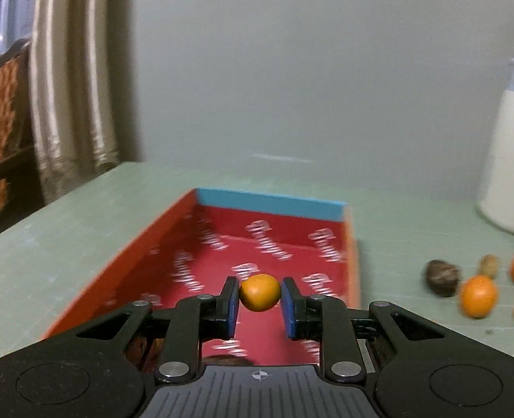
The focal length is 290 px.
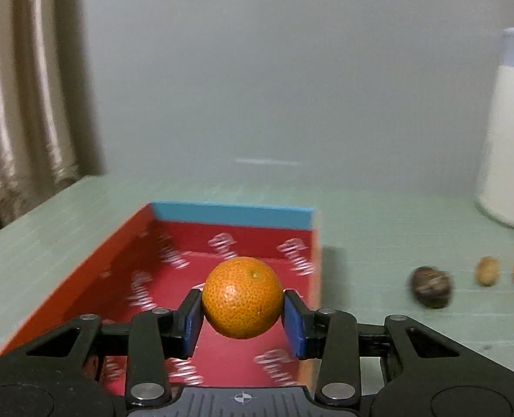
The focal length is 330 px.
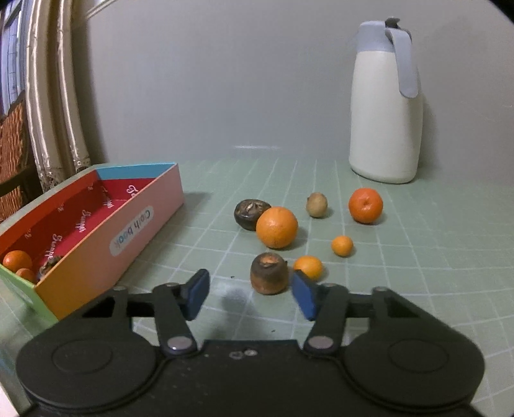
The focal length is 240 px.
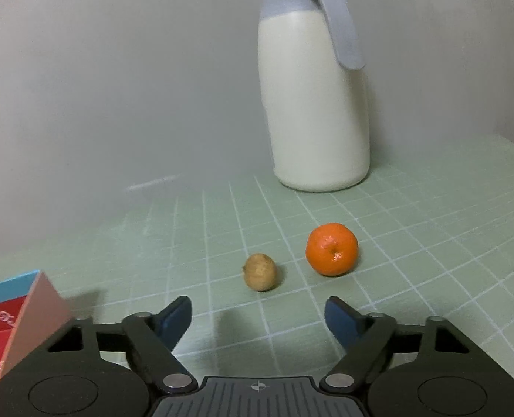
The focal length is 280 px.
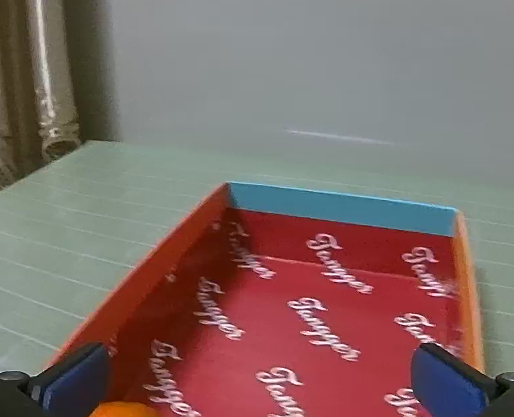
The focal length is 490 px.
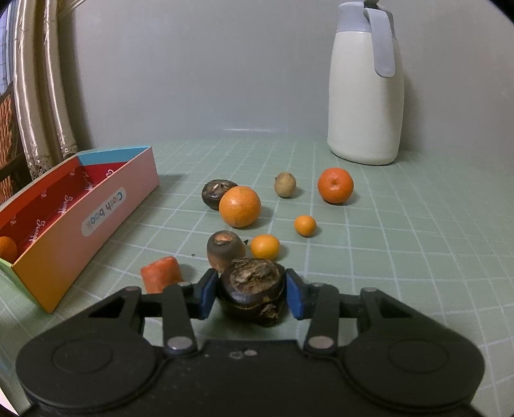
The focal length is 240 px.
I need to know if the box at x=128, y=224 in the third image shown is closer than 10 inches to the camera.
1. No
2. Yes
2.

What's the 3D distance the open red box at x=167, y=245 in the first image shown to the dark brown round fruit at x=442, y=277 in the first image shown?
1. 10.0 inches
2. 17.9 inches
1.

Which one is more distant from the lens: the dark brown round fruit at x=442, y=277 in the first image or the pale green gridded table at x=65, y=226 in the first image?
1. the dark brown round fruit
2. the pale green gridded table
2.

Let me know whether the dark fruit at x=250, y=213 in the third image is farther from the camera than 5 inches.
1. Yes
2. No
1.

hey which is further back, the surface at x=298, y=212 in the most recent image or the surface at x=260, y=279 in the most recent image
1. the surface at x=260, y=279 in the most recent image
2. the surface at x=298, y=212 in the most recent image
2.

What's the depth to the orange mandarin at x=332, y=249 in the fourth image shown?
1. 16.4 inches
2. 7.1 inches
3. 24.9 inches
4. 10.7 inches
2.

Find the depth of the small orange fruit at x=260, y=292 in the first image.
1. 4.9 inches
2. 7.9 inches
1.

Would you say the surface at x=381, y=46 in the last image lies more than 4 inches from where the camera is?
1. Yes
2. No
1.

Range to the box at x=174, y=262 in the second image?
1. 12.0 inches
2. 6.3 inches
1.

